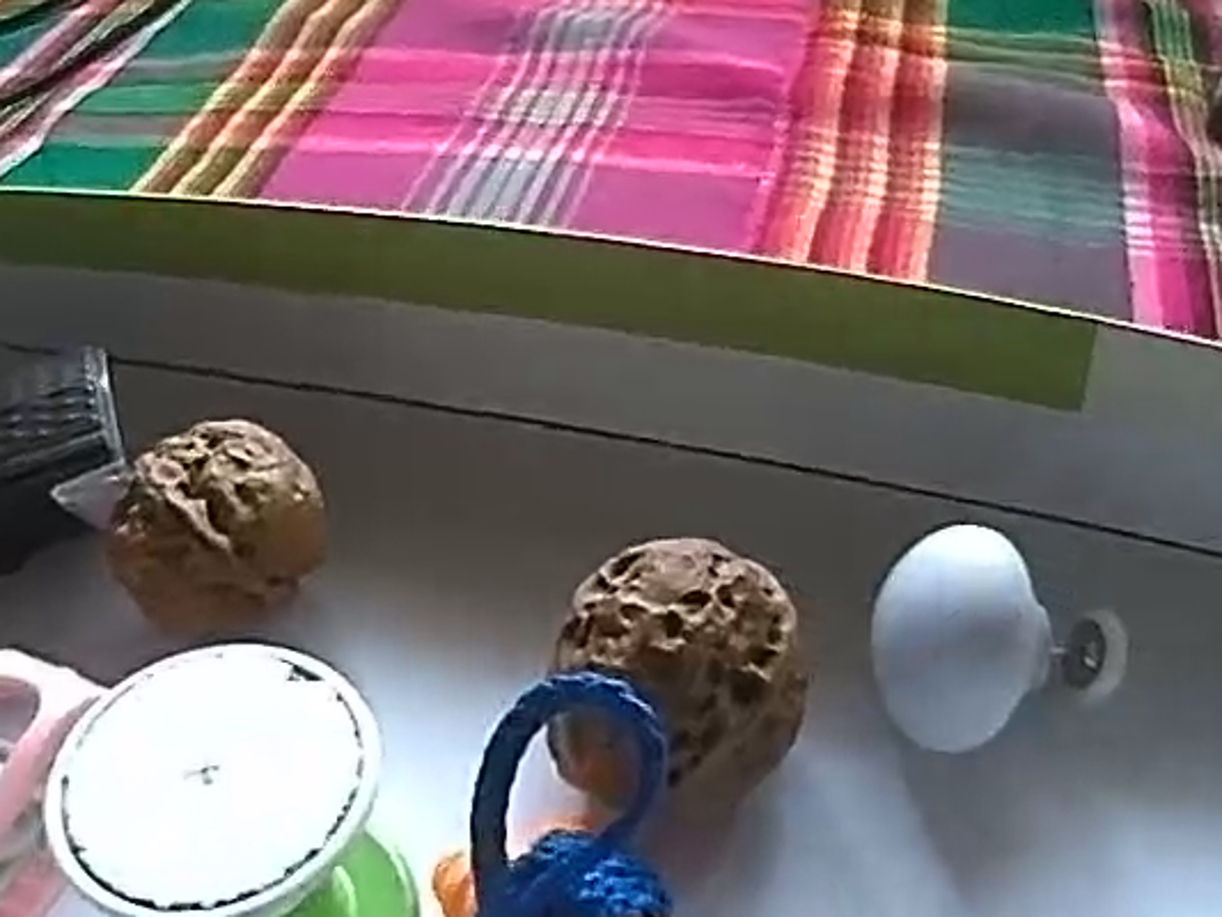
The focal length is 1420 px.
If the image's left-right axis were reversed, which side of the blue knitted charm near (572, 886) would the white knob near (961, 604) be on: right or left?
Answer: left
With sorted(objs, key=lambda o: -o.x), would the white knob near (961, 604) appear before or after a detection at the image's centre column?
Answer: before
